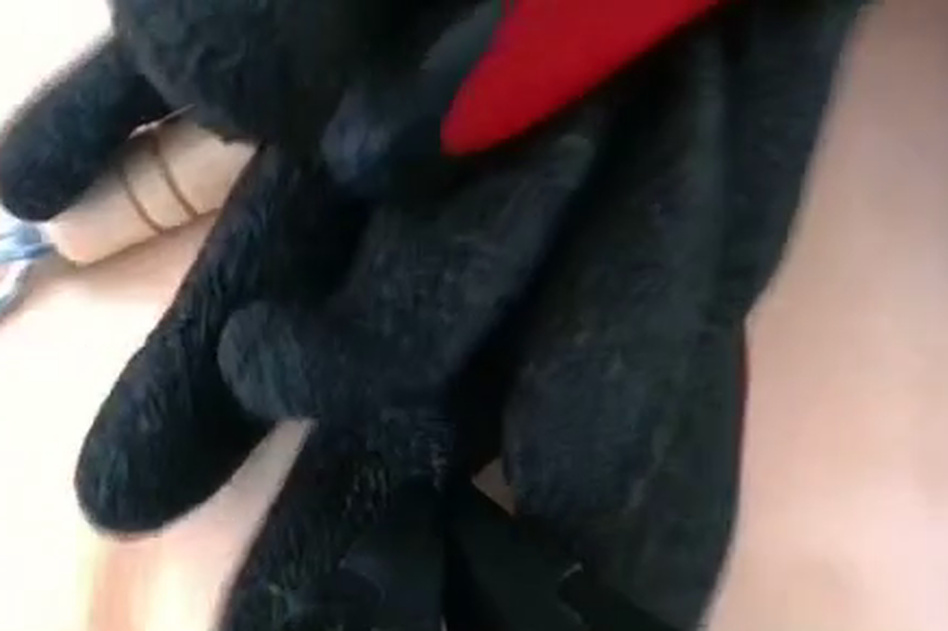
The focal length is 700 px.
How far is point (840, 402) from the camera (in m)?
0.11
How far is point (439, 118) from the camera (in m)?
0.08
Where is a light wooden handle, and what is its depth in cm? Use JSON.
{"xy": [170, 181], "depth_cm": 12.0}
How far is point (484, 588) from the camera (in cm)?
7.4
